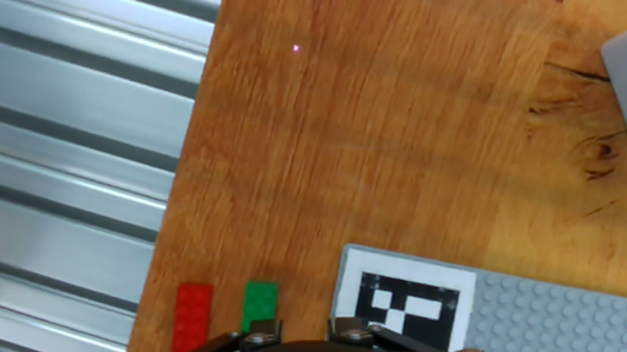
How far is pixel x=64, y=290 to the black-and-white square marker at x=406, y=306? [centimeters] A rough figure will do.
It's about 18 centimeters.
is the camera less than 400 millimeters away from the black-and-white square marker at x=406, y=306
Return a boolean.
true
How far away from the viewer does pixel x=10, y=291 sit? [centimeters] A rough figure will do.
29 centimeters from the camera.
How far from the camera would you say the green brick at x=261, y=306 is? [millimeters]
279 millimeters or so.
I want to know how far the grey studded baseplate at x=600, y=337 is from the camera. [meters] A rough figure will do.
That's 0.28 meters.
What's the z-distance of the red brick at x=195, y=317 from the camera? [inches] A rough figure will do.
11 inches.
